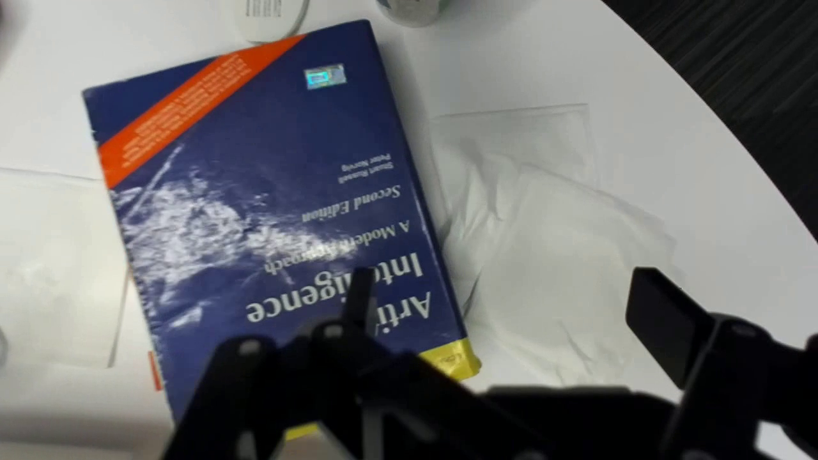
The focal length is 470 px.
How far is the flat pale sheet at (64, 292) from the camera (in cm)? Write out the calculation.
Physical span ≈ 12.8 cm
Edge pixels: (64, 174), (64, 363)
Span in the image = 363 - 174 = 189 px
Distance from the camera = focal length * physical span / span in the image = 470 * 12.8 / 189 = 31.8 cm
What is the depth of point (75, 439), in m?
0.31
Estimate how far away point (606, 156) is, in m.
0.36
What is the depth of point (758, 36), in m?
1.21
